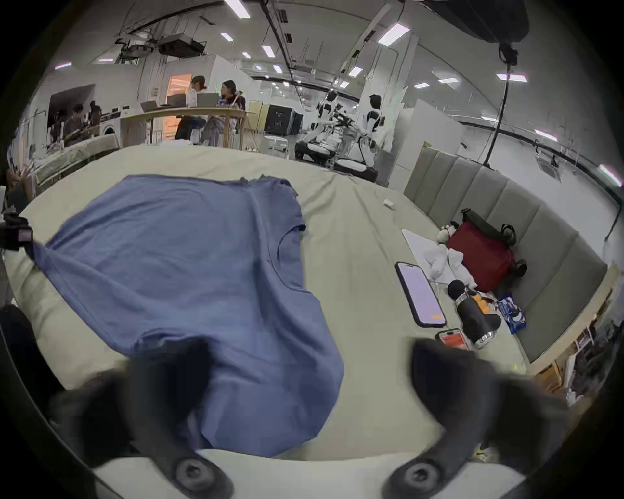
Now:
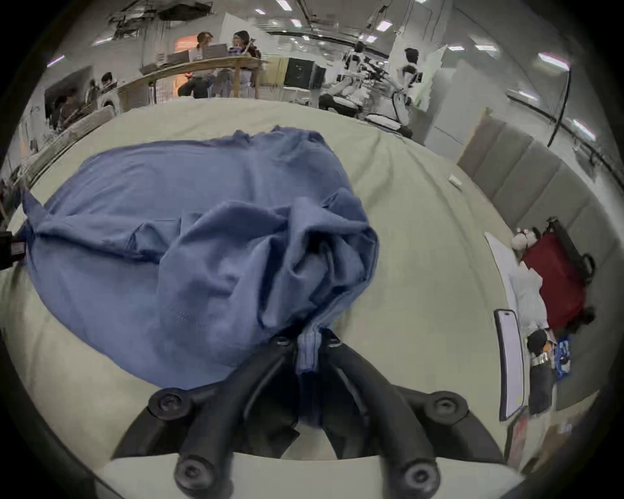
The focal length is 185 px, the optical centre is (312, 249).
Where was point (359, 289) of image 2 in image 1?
[296, 235]
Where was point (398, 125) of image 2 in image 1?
[364, 167]
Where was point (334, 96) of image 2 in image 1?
[309, 143]
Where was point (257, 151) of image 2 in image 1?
[253, 189]
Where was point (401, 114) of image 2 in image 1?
[366, 157]
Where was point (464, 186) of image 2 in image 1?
[400, 205]
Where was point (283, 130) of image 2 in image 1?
[266, 177]
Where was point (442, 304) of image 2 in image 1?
[345, 252]
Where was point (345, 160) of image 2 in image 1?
[301, 195]
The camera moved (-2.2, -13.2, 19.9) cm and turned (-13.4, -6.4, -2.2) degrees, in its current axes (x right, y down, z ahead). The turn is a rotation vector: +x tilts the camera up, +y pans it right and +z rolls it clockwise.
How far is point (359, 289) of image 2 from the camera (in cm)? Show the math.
In image 1: (296, 235)
Lens distortion: small
Corrected for the turn = (296, 235) rotated by (13.4, 6.4, 2.2) degrees = (318, 190)
Parallax in y = 190 − 289 = -99 px
Pixels from centre = 190 − 249 = -59 px
Depth = (focal length × move down − pixels from centre × move ahead) ÷ parallax = (185 × (-13.2) − (-59) × 19.9) ÷ (-99) = (-2442 − (-1174.1)) ÷ (-99) = -1267.9 ÷ (-99) = 12.8 cm
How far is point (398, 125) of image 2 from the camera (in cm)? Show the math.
In image 1: (364, 167)
Lens distortion: too large to triangulate
Depth by eye ≈ 196.4 cm
